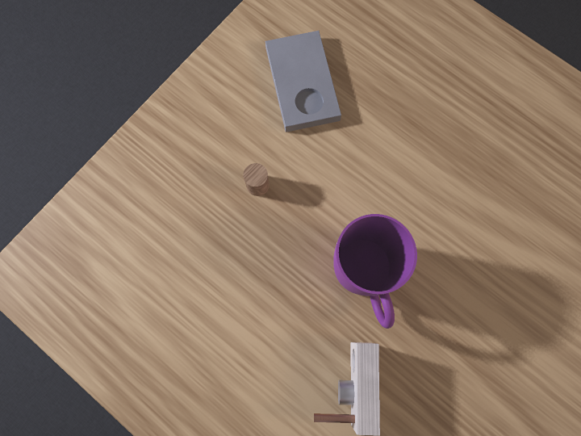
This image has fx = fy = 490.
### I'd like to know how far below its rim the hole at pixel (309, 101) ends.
approx. 0.8 centimeters

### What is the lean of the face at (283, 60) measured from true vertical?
approx. 90°

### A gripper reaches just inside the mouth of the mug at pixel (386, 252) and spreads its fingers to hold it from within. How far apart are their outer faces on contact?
approx. 7.6 centimeters

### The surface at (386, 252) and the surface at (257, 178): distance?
approx. 17.7 centimeters

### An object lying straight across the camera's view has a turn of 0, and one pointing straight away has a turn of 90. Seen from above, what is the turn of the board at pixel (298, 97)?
approx. 77°

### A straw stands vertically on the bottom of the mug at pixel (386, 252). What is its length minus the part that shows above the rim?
approx. 9.8 centimeters

